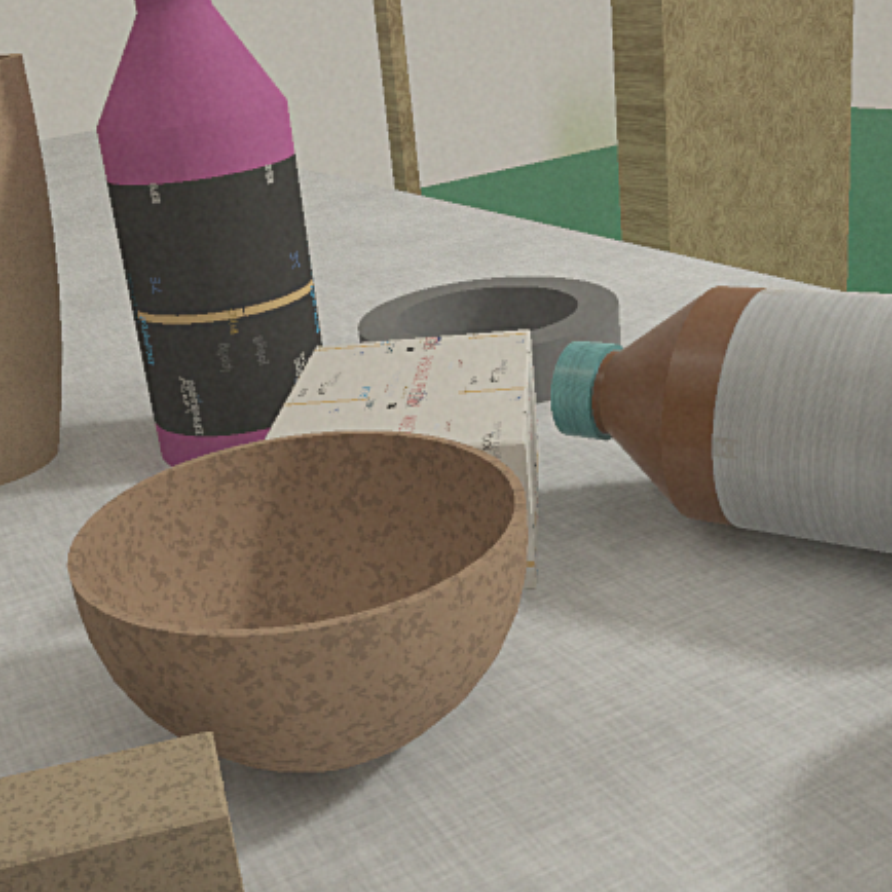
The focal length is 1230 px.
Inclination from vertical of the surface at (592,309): 90 deg
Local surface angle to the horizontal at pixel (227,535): 72 deg
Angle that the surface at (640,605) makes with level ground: 0 deg
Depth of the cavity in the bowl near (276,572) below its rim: 4.9 cm
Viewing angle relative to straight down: 68 deg
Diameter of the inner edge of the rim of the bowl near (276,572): 9.9 cm
